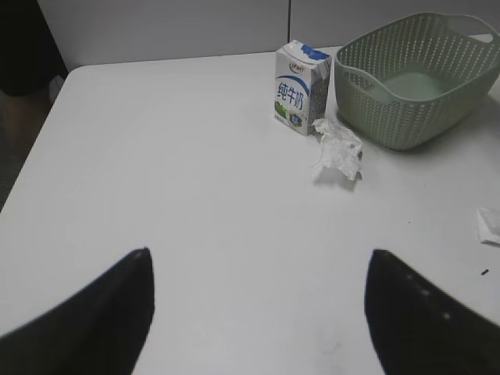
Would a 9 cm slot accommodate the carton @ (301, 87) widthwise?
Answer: yes
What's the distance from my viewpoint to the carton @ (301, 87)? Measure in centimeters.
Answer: 49.5 cm
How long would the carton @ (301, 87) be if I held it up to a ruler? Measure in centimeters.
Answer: 11.4 cm
